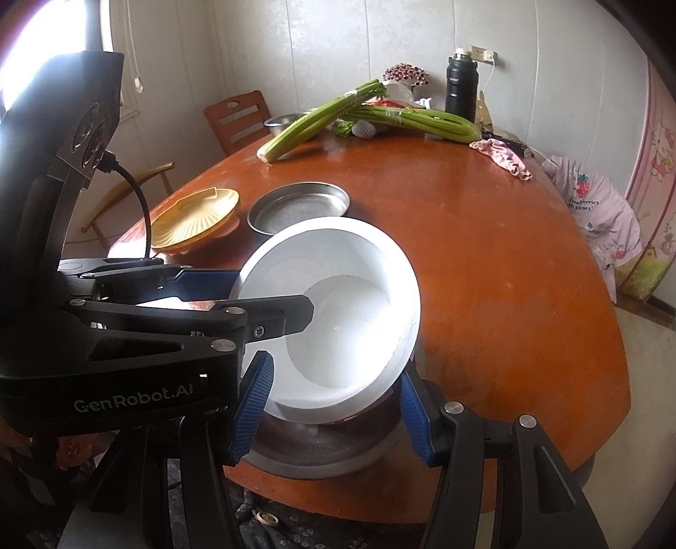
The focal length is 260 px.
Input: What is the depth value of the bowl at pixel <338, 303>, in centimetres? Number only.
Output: 16.6
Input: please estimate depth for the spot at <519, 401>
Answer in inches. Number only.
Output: 6.3
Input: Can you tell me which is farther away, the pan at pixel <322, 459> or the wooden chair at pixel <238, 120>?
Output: wooden chair
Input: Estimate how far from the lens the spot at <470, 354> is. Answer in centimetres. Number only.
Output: 19.6
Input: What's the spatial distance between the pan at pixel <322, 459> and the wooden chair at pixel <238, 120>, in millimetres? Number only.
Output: 1417
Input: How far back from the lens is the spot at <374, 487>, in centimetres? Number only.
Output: 13.5
